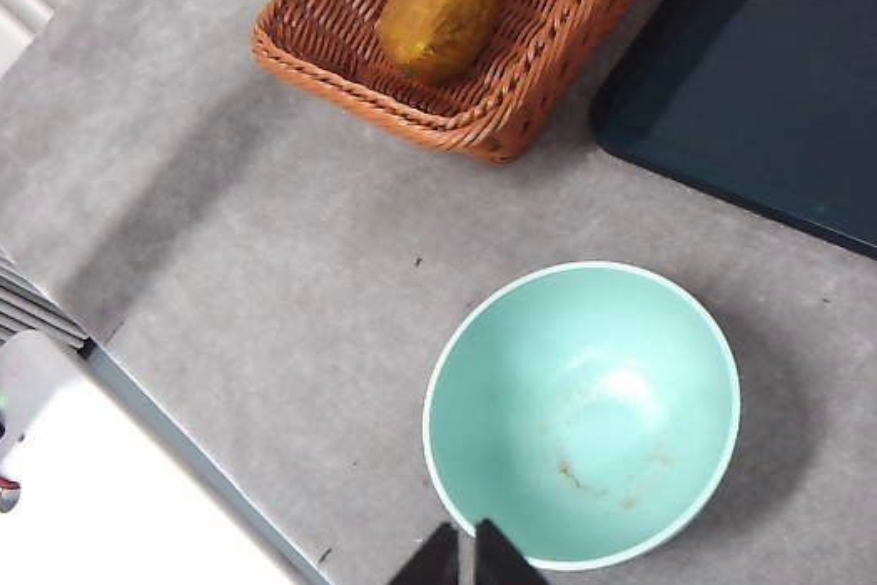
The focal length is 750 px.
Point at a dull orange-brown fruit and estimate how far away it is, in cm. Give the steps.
Position in the image: (440, 15)
Opposite edges: (376, 25), (495, 25)
Span in pixels = 495 - 376 = 119 px
Real span: about 6.5 cm
Depth = focal length * real span / span in pixels = 750 * 6.5 / 119 = 41.0 cm
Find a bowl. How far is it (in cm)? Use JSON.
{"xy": [580, 405], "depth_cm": 33.7}
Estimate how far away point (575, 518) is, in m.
0.304
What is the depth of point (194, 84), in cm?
53.7
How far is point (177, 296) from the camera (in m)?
0.465
